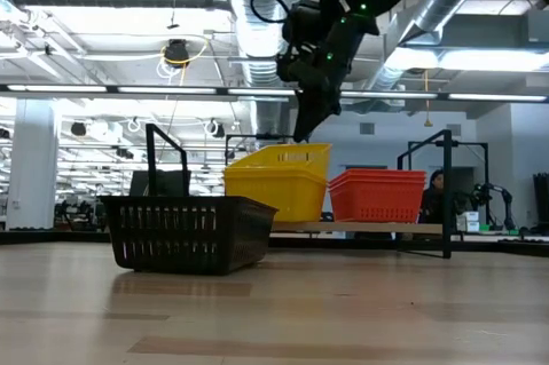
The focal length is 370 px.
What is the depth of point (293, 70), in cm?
52.5
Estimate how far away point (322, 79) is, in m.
0.513
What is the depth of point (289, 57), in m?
0.582
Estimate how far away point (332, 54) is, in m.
0.575
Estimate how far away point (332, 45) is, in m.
0.575
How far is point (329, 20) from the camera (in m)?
0.610
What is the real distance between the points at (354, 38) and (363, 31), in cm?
2.2
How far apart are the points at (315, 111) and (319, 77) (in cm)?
8.1
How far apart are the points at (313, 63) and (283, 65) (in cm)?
4.7
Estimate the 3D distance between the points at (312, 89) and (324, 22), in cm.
12.3
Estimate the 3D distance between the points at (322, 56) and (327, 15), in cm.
7.7
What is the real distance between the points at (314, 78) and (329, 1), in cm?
15.2
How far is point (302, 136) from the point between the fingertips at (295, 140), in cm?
1.3
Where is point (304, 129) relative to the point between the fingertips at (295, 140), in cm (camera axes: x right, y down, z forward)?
1.4, -1.5, -1.4
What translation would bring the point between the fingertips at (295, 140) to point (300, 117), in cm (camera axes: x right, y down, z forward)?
0.8, -3.5, -1.6
